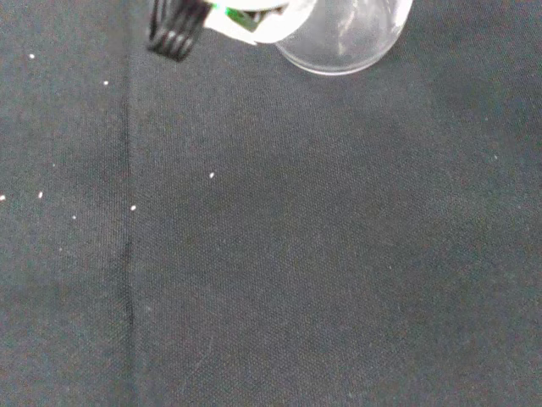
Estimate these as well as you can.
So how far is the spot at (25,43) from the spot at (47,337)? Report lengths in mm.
107 mm

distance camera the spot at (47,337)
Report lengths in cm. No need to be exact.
15 cm

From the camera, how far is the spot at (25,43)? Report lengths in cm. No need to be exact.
19 cm

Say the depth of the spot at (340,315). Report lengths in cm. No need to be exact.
15 cm

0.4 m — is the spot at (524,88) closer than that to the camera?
Yes

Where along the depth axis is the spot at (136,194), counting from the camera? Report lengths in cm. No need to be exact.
17 cm

